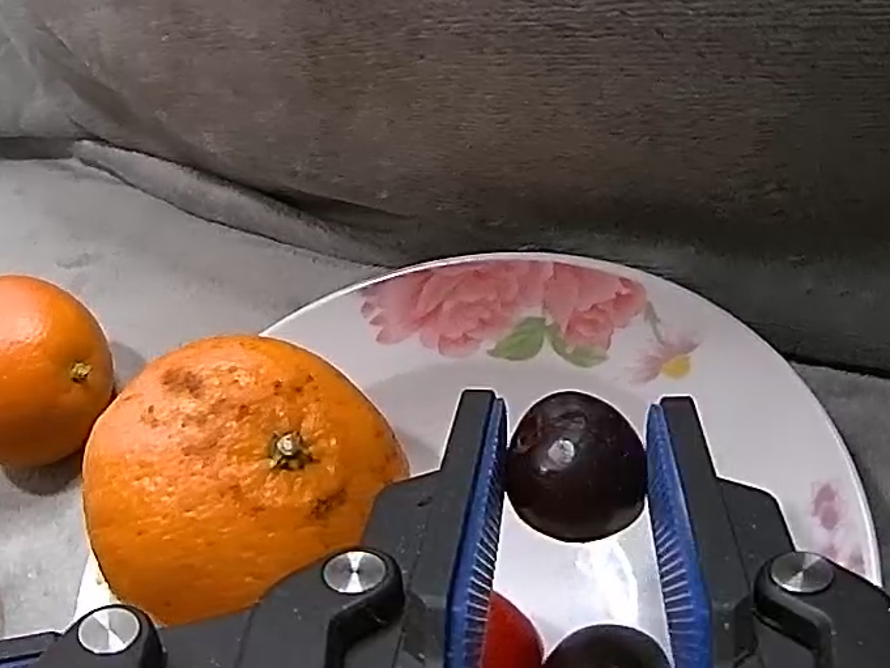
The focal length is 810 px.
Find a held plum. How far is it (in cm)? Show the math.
Location: (574, 462)
Opposite edges: (575, 391), (575, 543)
Apparent size = 543 - 391 = 152 px
True size ~ 2.3 cm
Depth = focal length * true size / apparent size = 810 * 2.3 / 152 = 12.3 cm
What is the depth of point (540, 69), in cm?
16.5
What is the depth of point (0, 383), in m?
0.194
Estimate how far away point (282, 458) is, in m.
0.142
